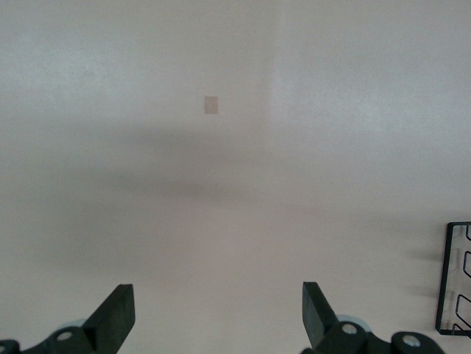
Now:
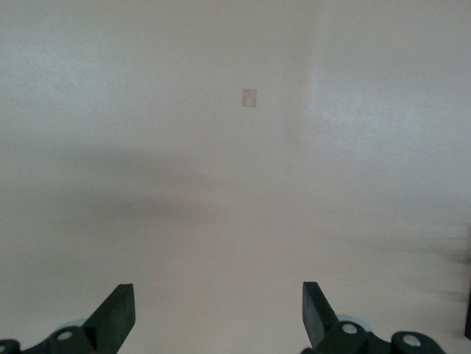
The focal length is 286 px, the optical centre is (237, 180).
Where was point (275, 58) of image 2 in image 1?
[234, 65]
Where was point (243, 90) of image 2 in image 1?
[205, 98]
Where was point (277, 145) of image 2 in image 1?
[241, 150]
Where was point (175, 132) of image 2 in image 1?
[145, 141]
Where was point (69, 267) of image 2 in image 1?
[63, 264]
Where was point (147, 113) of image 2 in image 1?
[118, 124]
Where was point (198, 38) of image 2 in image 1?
[159, 51]
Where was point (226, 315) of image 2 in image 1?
[204, 307]
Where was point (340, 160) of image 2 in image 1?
[303, 162]
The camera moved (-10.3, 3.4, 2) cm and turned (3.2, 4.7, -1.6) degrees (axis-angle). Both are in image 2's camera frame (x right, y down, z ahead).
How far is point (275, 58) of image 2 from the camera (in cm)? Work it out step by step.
Match in image 1: (234, 65)
Lens distortion: small
Without the rotation = (234, 65) rotated by (-3.2, -4.7, 1.6) degrees = (214, 82)
Shift in x = 214 - 275 = -61 px
Pixels from centre = 214 - 237 = -23 px
Depth = (focal length * move right - pixels from centre * move ahead) / shift = (286 * (-10.3) - (-23) * 2) / (-61) = (-2945.8 - (-46)) / (-61) = -2899.8 / (-61) = 47.5 cm
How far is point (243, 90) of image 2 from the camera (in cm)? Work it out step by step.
Match in image 1: (205, 98)
Lens distortion: small
Without the rotation = (205, 98) rotated by (-3.2, -4.7, 1.6) degrees = (184, 113)
Shift in x = 184 - 243 = -59 px
Pixels from centre = 184 - 237 = -53 px
Depth = (focal length * move right - pixels from centre * move ahead) / shift = (286 * (-10.3) - (-53) * 2) / (-59) = (-2945.8 - (-106)) / (-59) = -2839.8 / (-59) = 48.1 cm
